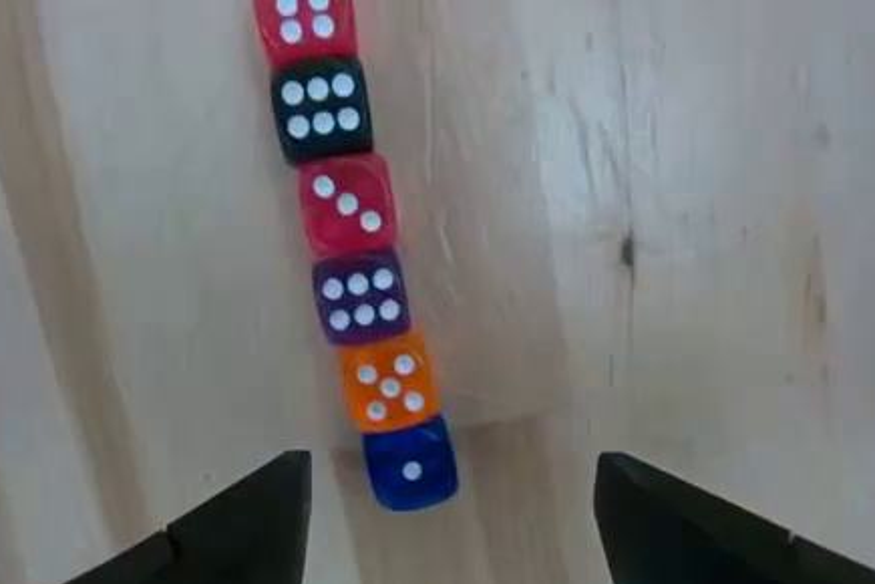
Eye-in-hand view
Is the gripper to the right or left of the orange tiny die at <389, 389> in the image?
right
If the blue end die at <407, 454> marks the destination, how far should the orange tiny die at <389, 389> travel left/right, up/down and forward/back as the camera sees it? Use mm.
right: 3 mm, then down: 10 mm, then forward: 3 mm
